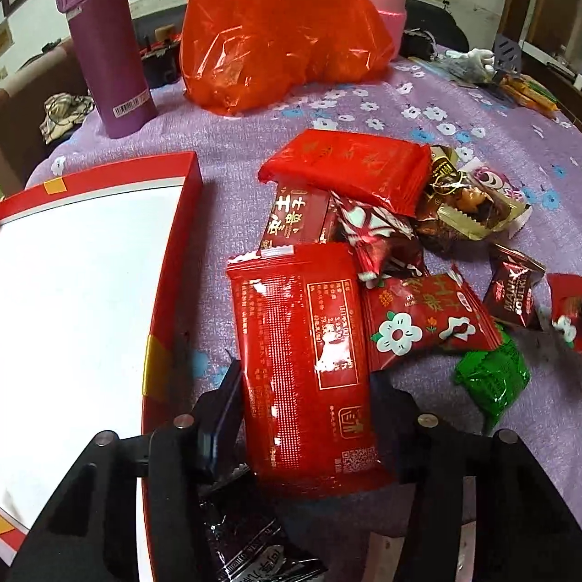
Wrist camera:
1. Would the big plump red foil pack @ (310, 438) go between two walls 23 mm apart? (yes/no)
no
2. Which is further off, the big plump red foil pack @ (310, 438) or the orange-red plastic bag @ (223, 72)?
the orange-red plastic bag
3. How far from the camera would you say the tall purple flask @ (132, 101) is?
19.6 cm
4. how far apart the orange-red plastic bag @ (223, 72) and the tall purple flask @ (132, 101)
10.1 cm
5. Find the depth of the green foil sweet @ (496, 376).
10.7 cm
